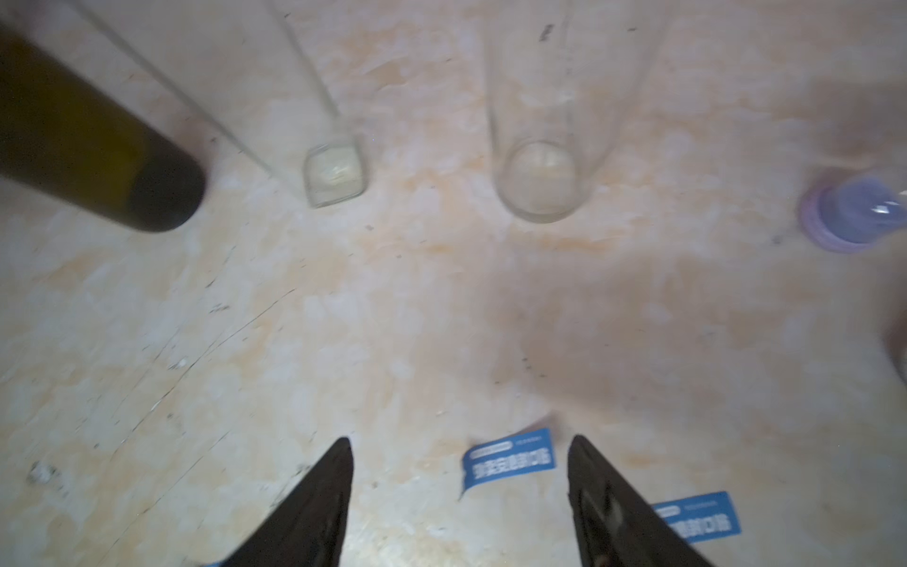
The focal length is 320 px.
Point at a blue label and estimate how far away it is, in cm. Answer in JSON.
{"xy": [509, 459], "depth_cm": 19.9}
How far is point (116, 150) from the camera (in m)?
0.226
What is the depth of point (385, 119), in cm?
28.2
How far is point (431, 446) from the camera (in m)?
0.208
